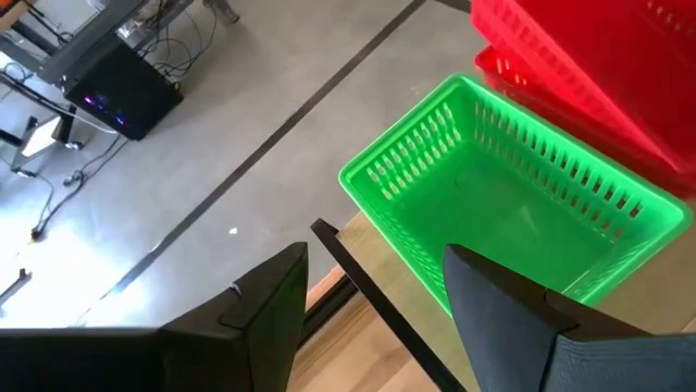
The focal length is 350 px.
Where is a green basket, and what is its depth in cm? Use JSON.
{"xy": [474, 178], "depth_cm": 26.4}
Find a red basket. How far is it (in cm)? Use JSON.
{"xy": [508, 81], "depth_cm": 23.9}
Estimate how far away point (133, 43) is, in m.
2.51
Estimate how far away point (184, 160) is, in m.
2.23
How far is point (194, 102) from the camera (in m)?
2.47
